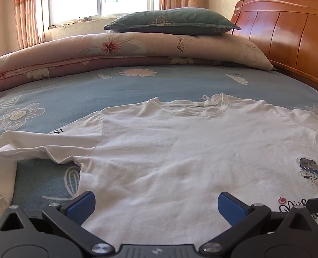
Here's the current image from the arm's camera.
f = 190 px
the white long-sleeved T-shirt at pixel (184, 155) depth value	0.265 meters
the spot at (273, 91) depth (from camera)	0.585 meters
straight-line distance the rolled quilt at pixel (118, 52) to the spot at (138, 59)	0.103 meters
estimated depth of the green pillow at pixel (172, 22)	0.887 meters
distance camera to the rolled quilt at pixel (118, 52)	0.812 meters
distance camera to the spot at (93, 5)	1.991 meters
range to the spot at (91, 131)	0.313 meters
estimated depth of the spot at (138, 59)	0.857 meters
